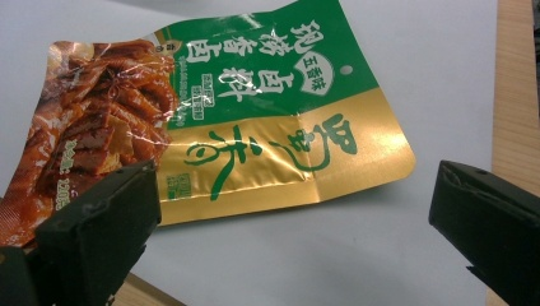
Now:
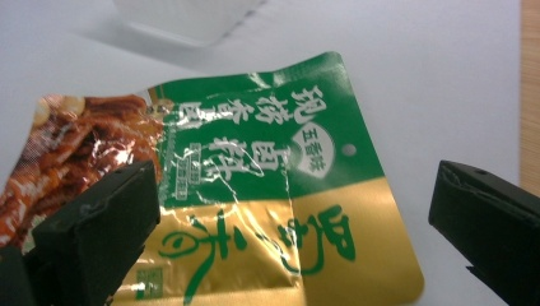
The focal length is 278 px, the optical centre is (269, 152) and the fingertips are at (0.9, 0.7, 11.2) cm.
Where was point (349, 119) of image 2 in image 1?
[345, 45]
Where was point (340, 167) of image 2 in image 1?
[339, 84]
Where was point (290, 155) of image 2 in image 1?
[293, 80]
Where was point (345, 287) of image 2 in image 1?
[350, 174]
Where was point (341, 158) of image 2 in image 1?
[340, 77]
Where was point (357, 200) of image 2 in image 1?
[356, 108]
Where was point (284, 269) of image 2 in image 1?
[296, 168]
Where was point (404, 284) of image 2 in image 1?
[399, 165]
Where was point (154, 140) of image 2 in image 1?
[167, 74]
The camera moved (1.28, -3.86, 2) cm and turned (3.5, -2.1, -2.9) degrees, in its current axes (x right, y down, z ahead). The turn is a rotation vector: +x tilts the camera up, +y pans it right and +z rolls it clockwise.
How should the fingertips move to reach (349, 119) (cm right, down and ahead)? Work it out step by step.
Same point in image 1: (345, 45)
Lens distortion: small
Without the rotation = (345, 45) rotated by (-3.5, 2.1, 2.9) degrees = (359, 67)
Parallax in y = 67 - 119 = -52 px
Pixels from centre = 67 - 152 = -85 px
Depth = (focal length * move down - pixels from centre * move ahead) / parallax = (278 * (-3.86) - (-85) * 2) / (-52) = (-1073.08 - (-170)) / (-52) = -903.08 / (-52) = 17.4 cm
Right of the camera = (x - centre x) * depth / focal length = (349 - 269) * 17.4 / 278 = 5.0 cm
Down from the camera = (y - centre y) * depth / focal length = (119 - 152) * 17.4 / 278 = -2.1 cm
Offset = (right, down, depth) - fingertips = (5.0, -2.1, 17.4) - (0.9, 0.7, 11.2) = (4.1, -2.8, 6.2) cm
Between the fingers? no
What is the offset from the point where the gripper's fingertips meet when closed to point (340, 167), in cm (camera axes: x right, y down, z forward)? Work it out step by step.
Same point in image 1: (339, 84)
Lens distortion: small
Without the rotation = (339, 84) rotated by (-3.5, 2.1, 2.9) degrees = (352, 105)
Parallax in y = 105 - 167 = -62 px
Pixels from centre = 105 - 152 = -47 px
Depth = (focal length * move down - pixels from centre * move ahead) / parallax = (278 * (-3.86) - (-47) * 2) / (-62) = (-1073.08 - (-94)) / (-62) = -979.08 / (-62) = 15.8 cm
Right of the camera = (x - centre x) * depth / focal length = (340 - 269) * 15.8 / 278 = 4.0 cm
Down from the camera = (y - centre y) * depth / focal length = (167 - 152) * 15.8 / 278 = 0.9 cm
Offset = (right, down, depth) - fingertips = (4.0, 0.9, 15.8) - (0.9, 0.7, 11.2) = (3.1, 0.2, 4.6) cm
Between the fingers? no
